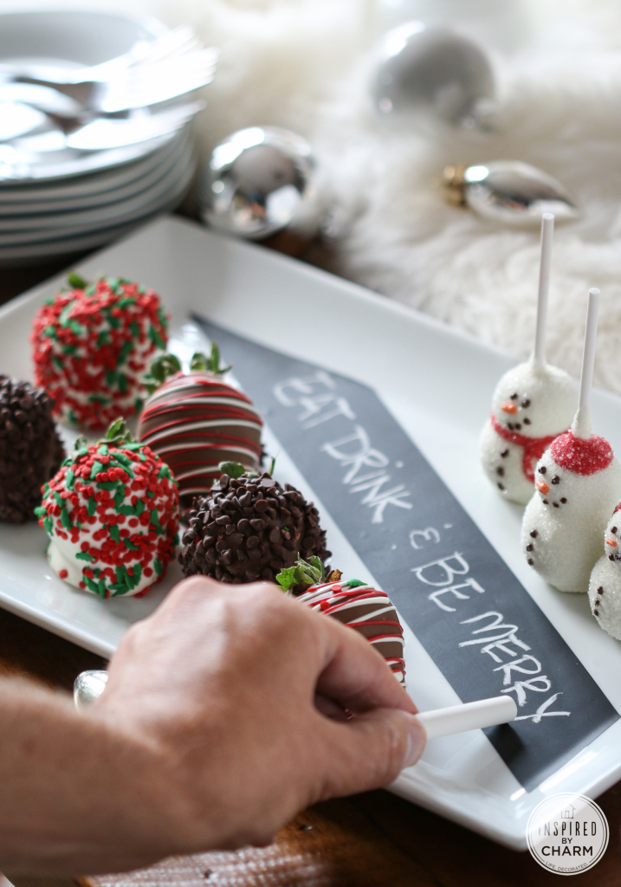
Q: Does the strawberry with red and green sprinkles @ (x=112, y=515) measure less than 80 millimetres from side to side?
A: yes
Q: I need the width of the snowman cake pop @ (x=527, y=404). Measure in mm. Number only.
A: 32
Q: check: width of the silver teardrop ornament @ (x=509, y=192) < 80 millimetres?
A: yes
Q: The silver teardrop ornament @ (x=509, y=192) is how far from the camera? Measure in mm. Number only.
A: 665
